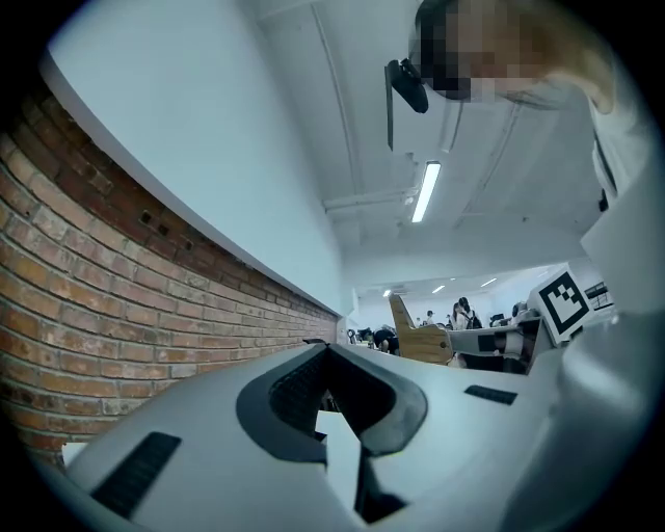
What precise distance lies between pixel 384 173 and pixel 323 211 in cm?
112.8

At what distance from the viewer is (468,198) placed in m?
2.396

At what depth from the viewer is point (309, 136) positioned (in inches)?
62.13

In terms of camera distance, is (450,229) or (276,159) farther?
(450,229)

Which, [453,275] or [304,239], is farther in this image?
[453,275]

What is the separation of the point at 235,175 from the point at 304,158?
48.61 inches

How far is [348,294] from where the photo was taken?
11.252 feet

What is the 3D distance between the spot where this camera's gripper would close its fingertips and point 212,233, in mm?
654

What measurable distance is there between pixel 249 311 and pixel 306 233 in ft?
2.878

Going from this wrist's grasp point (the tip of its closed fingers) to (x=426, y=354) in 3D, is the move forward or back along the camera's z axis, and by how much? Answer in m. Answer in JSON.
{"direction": "forward", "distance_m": 0.047}

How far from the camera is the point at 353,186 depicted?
2.303 m

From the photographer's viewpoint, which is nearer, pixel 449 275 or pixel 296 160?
pixel 296 160

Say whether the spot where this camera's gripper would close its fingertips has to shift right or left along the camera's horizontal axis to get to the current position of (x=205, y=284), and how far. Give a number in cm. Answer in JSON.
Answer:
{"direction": "left", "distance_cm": 54.9}

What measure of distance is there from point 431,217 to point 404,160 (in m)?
1.690

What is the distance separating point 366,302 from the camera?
16.629ft

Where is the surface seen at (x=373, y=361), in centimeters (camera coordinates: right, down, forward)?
(2.4, 5.5, 8.2)

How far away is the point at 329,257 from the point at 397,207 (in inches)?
60.82

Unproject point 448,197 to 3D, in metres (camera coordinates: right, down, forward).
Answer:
(2.222, -1.318, 2.462)

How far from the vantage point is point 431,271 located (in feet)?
10.678

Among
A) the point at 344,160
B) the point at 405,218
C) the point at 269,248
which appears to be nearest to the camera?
the point at 269,248

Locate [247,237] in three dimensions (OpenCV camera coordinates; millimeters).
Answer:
(-393, -136, 672)

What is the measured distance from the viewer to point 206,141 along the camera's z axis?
40.1 cm

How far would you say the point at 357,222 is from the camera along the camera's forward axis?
3051mm

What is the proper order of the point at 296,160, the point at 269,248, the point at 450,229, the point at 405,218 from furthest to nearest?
1. the point at 450,229
2. the point at 405,218
3. the point at 296,160
4. the point at 269,248

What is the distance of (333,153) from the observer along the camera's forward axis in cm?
180.3

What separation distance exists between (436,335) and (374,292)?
5.201 meters

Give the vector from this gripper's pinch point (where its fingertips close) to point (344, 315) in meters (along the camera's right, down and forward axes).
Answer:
(0.253, 0.996, 3.158)
